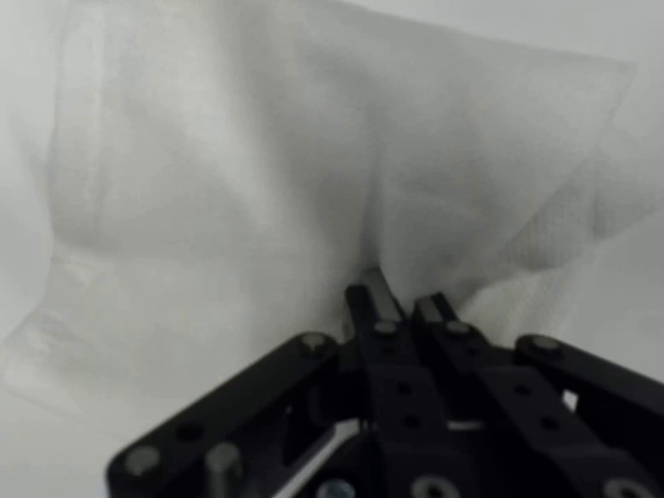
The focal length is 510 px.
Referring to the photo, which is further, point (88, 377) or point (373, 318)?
point (88, 377)

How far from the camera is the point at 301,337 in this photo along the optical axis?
12.2cm

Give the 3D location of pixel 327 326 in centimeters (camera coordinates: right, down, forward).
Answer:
(-0.2, 2.7, 17.6)

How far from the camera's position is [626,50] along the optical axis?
14.9cm

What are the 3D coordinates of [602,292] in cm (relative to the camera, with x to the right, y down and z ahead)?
(8.8, 1.4, 17.2)

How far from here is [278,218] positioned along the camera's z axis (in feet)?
0.54

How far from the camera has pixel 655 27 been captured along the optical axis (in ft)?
0.48

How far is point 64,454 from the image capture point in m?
0.23

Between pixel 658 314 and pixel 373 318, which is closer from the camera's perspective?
pixel 373 318

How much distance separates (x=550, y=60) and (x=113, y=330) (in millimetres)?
172

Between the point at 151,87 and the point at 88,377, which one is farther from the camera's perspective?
the point at 88,377

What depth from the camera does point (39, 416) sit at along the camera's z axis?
0.22 meters

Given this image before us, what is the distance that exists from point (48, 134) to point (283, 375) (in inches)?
5.31

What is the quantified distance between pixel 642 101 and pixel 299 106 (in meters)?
0.10

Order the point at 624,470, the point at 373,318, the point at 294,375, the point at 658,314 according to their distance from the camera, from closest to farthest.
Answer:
the point at 624,470
the point at 294,375
the point at 373,318
the point at 658,314

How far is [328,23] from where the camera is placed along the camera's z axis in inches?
5.76

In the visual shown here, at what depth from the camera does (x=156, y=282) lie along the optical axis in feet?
0.59

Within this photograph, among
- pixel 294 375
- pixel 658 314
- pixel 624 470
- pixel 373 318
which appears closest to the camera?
pixel 624 470

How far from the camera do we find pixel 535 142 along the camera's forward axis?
15.0 centimetres

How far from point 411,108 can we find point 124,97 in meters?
0.09

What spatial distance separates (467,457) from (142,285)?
5.24 inches

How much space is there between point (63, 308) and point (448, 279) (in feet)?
0.47

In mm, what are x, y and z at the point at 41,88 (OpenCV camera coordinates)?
(-102, -57, 172)
